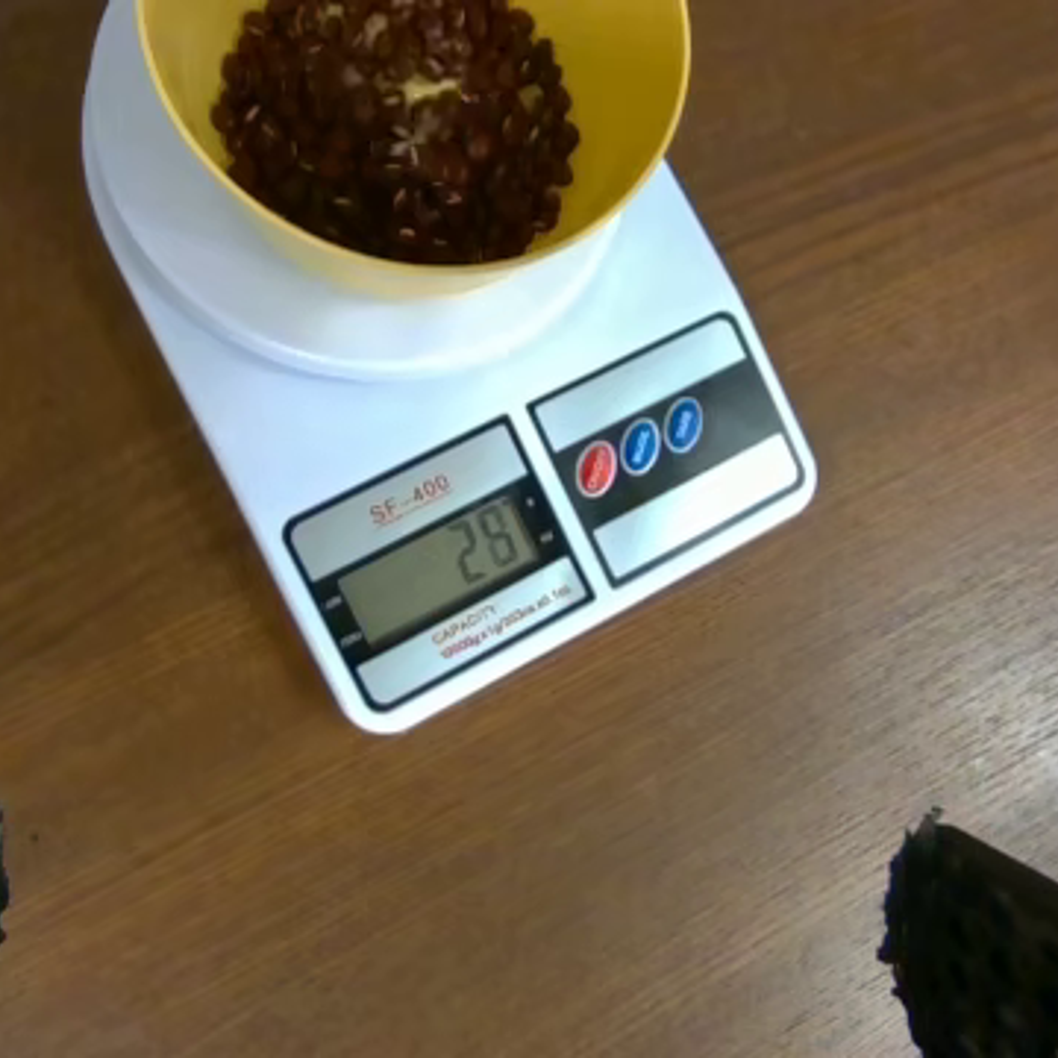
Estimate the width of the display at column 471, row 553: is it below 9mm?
no
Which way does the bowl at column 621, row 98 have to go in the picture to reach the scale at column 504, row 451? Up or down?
down
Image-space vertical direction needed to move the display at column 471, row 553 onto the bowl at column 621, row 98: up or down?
up
